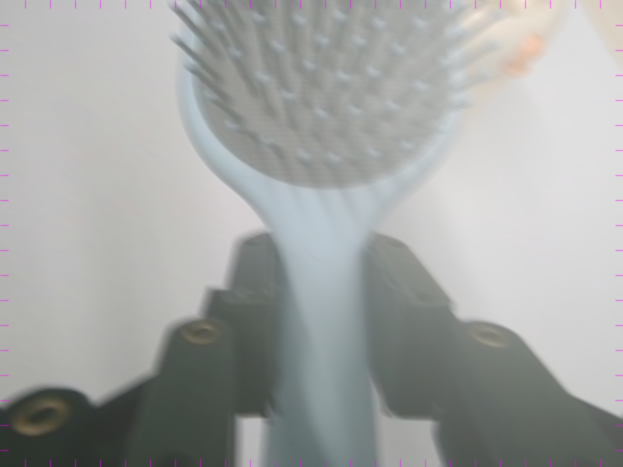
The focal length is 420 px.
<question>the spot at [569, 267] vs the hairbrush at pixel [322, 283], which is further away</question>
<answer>The spot at [569, 267]</answer>
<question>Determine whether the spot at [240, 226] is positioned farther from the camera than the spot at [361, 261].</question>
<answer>Yes</answer>
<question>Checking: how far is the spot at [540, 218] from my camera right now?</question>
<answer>0.295 m</answer>
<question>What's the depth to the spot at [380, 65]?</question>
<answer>0.093 m</answer>
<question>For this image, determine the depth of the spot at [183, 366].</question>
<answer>0.059 m</answer>
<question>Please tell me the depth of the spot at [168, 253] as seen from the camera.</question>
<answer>0.236 m</answer>
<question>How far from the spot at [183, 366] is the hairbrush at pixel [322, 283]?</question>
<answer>0.038 m</answer>
